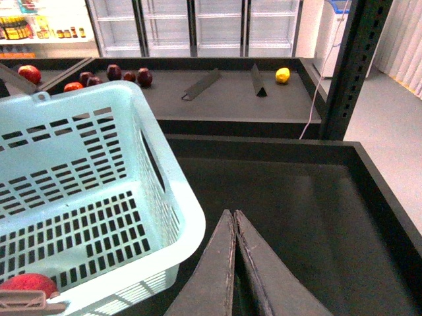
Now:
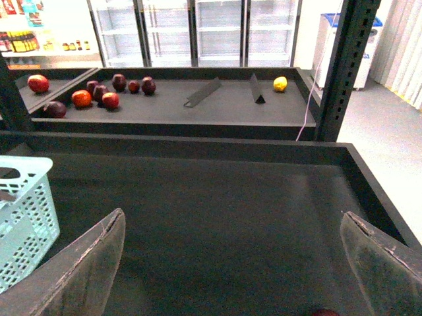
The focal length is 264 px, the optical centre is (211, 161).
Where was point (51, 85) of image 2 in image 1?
[43, 76]
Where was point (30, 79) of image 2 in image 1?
[20, 69]
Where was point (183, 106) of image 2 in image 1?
[181, 99]
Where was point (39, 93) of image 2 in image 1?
[31, 85]
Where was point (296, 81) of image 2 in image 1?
[299, 72]
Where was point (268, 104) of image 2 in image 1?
[270, 97]
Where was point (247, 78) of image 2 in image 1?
[248, 69]
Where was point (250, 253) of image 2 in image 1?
hidden
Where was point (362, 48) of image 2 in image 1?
[375, 41]
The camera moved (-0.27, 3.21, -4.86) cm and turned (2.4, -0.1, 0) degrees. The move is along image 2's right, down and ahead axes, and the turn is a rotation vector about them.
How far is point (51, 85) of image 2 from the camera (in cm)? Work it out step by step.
Match in image 1: (43, 76)
Lens distortion: small
With the camera's turn undone = (43, 76) rotated by (-2.4, 0.1, 0) degrees = (46, 88)
Parallax in x = 46 - 51 = -5 px, too small to triangulate
Depth ≈ 157.6 cm
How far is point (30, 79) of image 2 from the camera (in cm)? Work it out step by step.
Match in image 1: (20, 69)
Lens distortion: small
With the camera's turn undone = (20, 69) rotated by (-2.4, 0.1, 0) degrees = (23, 81)
Parallax in x = 23 - 30 = -7 px, too small to triangulate
Depth ≈ 145.7 cm
